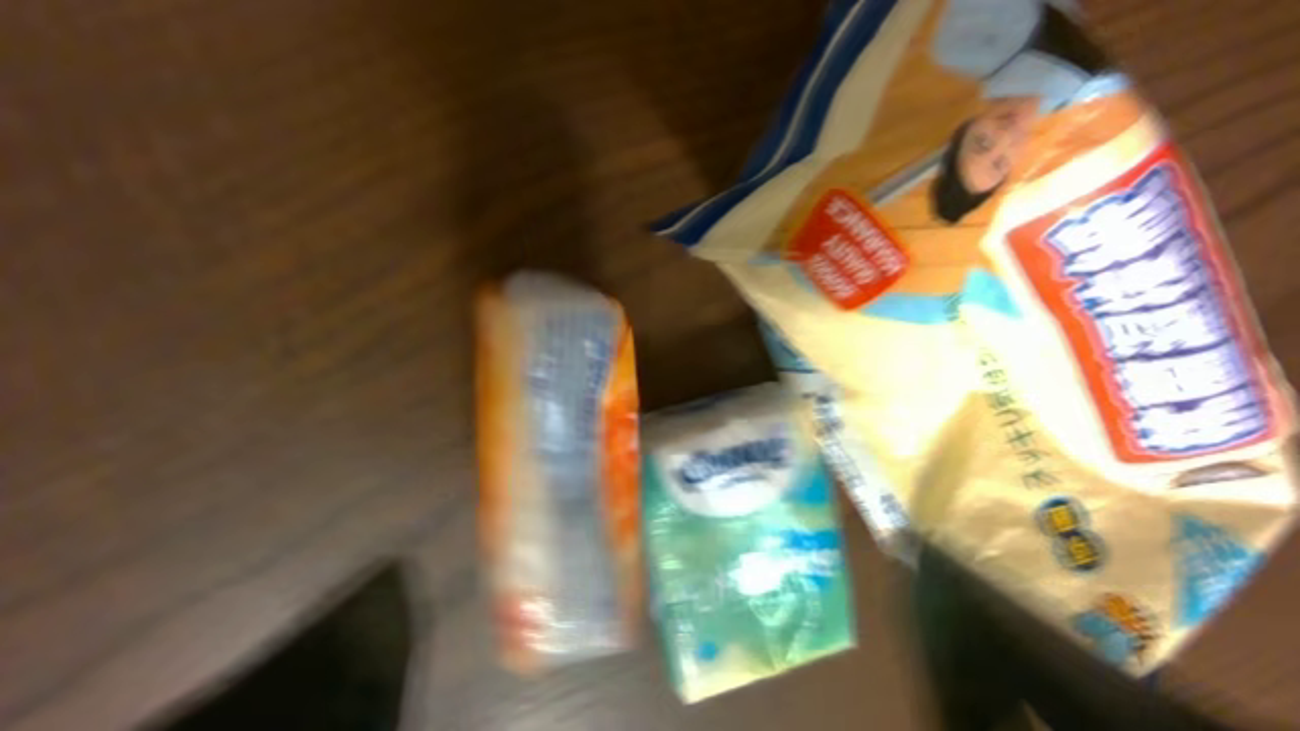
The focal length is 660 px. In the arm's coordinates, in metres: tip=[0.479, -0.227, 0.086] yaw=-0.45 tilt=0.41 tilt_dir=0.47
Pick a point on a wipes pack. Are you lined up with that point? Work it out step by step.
Wipes pack: pixel (738, 506)
Going straight down, the gripper lands at: (582, 493)
Error right in the picture ≈ 0.045 m
Error up in the picture ≈ -0.012 m
Picture right, in the arm's axes = (cos(yaw), sin(yaw)) = (cos(-0.45), sin(-0.45)) = (0.900, -0.435)
Picture up, in the arm's axes = (-sin(yaw), cos(yaw)) = (0.435, 0.900)
Move = error right × picture right + error up × picture up = 0.045 × (0.900, -0.435) + (-0.012) × (0.435, 0.900) = (0.035, -0.030) m
Target = tip + move = (0.479, -0.227) + (0.035, -0.030) = (0.514, -0.257) m
Distance to move = √(0.035² + (-0.030)²) = 0.046 m
Lined up (within 0.02 m)? 0.046 ≥ 0.02, so no
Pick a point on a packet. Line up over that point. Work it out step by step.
Packet: pixel (963, 234)
Going straight down, the gripper lands at: (582, 493)
Error right in the picture ≈ 0.071 m
Error up in the picture ≈ 0.057 m
Picture right, in the arm's axes = (cos(yaw), sin(yaw)) = (cos(-0.45), sin(-0.45)) = (0.900, -0.435)
Picture up, in the arm's axes = (-sin(yaw), cos(yaw)) = (0.435, 0.900)
Move = error right × picture right + error up × picture up = 0.071 × (0.900, -0.435) + 0.057 × (0.435, 0.900) = (0.089, 0.020) m
Target = tip + move = (0.479, -0.227) + (0.089, 0.020) = (0.568, -0.207) m
Distance to move = √(0.089² + 0.020²) = 0.091 m
Lined up to begin with (within 0.02 m)? 0.091 ≥ 0.02, so no
